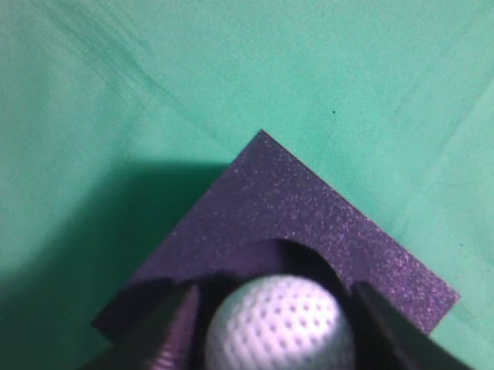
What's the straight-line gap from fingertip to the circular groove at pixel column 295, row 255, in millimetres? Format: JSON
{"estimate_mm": 10}
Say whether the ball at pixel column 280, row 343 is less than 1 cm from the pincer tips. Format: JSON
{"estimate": false}
